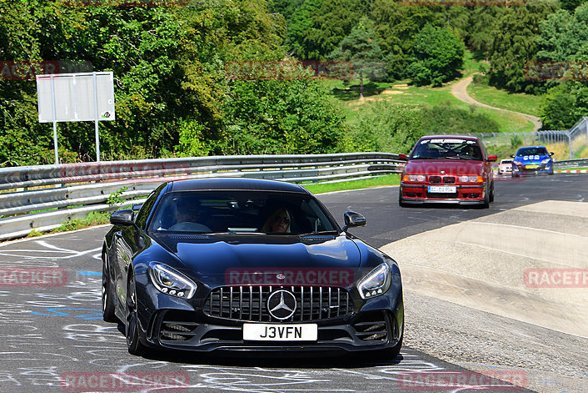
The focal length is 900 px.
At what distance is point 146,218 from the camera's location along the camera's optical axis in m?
7.41

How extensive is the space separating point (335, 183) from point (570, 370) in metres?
24.2

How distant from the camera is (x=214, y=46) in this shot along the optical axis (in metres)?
50.9

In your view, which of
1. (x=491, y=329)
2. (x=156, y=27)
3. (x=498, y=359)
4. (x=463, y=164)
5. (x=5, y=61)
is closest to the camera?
(x=498, y=359)

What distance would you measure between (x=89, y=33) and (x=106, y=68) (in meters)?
1.47

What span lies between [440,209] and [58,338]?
552 inches

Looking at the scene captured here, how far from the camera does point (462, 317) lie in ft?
30.3

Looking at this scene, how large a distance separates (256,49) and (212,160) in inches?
1329

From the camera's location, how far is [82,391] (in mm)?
5195

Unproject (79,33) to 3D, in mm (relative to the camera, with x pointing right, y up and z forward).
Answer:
(-7327, 5549, 30748)

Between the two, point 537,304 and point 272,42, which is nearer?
point 537,304

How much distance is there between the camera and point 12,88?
2858cm

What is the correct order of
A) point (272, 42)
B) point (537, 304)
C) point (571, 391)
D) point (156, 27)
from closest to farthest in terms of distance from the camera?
point (571, 391)
point (537, 304)
point (156, 27)
point (272, 42)

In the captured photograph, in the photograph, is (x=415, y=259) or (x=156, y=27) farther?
(x=156, y=27)

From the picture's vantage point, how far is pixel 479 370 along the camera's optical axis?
21.1ft

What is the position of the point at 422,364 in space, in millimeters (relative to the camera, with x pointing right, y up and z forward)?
(942, -1225, 6558)

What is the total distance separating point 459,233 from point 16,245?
7.40 meters

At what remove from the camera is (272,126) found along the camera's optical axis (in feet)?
155

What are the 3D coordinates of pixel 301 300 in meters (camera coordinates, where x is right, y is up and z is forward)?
(0.05, -0.69, 5.96)

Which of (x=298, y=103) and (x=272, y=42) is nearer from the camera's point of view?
(x=298, y=103)

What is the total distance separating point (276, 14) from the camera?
221ft

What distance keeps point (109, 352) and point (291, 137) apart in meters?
40.2

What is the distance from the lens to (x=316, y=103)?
47.0 metres
